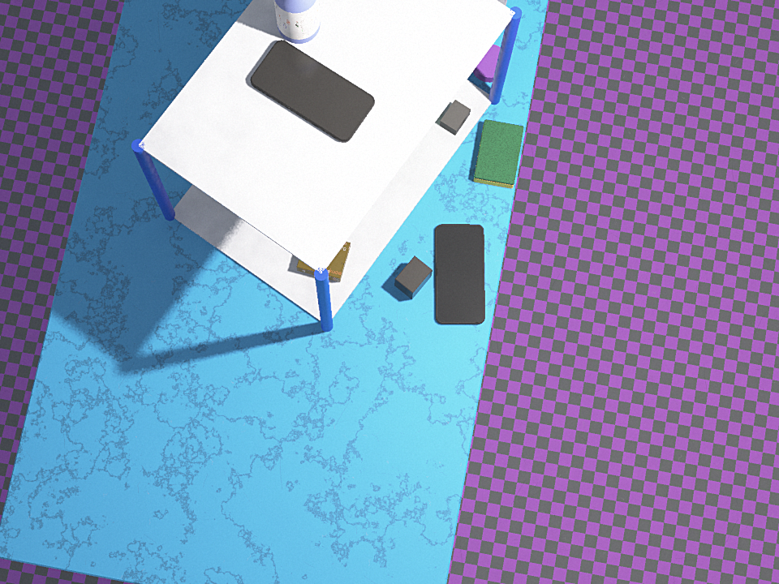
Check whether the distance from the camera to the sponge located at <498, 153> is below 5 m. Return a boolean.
True
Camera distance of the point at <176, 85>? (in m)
Roughly 2.27 m
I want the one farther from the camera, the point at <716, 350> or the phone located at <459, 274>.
The point at <716, 350>
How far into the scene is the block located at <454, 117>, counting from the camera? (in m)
Roughly 2.24 m
